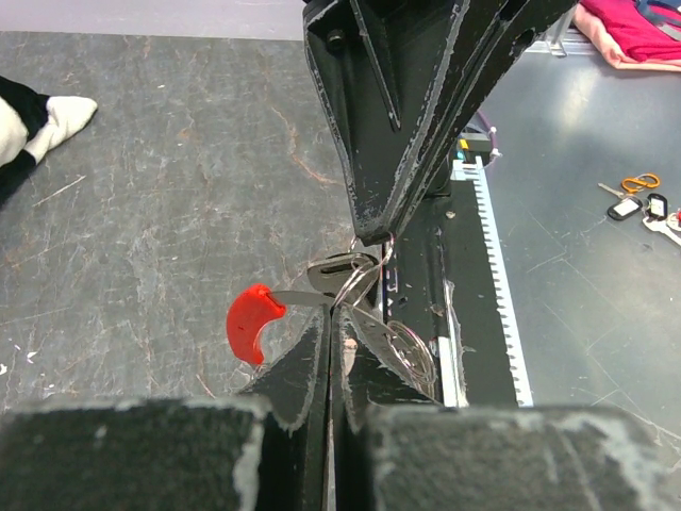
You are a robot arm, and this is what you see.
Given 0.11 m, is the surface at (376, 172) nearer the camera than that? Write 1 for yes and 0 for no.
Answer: 0
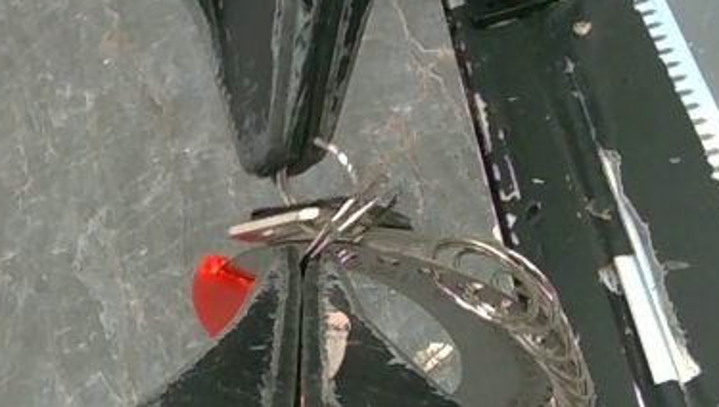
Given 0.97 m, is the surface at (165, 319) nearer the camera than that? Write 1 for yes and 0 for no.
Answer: 1
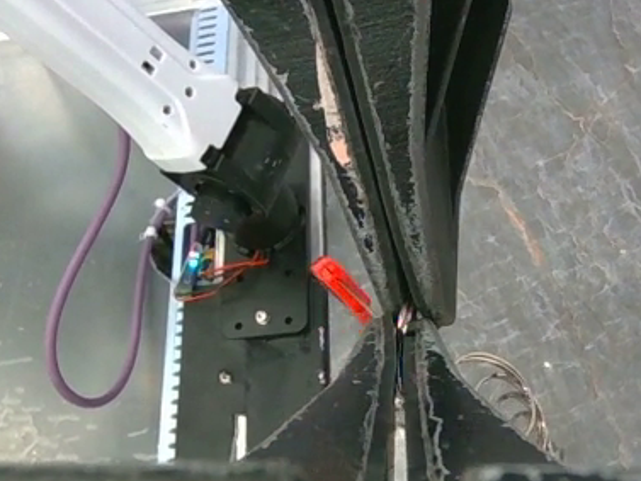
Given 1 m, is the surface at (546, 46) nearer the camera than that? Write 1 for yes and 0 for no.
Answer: 1
